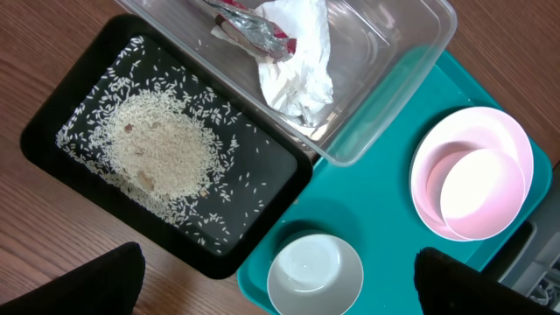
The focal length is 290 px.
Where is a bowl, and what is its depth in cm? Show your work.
Position in the image: (316, 272)
Endpoints: (269, 274), (363, 274)
Apparent size = 363 − 269 = 94 px
Actual size ≈ 11.8 cm
Distance = focal length × actual size ÷ apparent size = 290 × 11.8 ÷ 94 = 36.4 cm
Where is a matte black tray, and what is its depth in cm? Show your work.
Position in the image: (265, 162)
Endpoints: (67, 75), (266, 231)
Apparent size = √((266 − 67)² + (231 − 75)²) = 253 px
Actual size ≈ 29.5 cm
Distance = focal length × actual size ÷ apparent size = 290 × 29.5 ÷ 253 = 33.8 cm
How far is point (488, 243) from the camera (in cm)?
42.2
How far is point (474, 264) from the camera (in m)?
0.424
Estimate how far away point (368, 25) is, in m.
0.350
